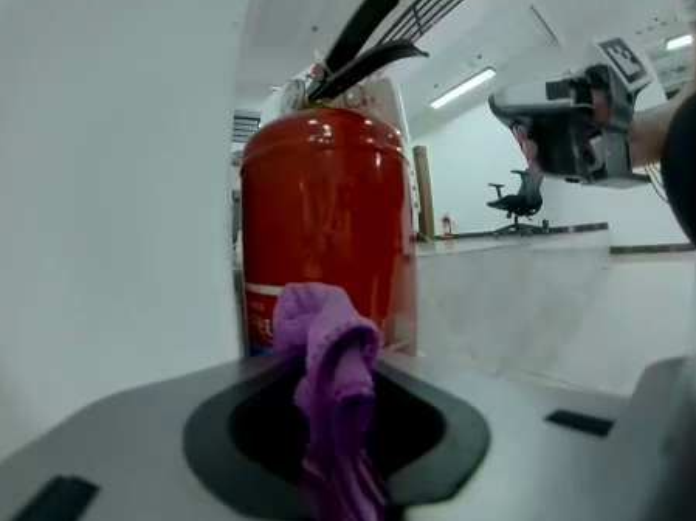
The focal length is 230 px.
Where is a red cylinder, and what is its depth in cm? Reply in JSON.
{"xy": [326, 189], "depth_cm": 11.9}
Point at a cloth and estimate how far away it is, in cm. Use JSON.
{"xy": [320, 327], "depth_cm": 9.3}
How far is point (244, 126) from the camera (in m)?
5.601
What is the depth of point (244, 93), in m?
5.538
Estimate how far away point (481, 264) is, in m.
0.410
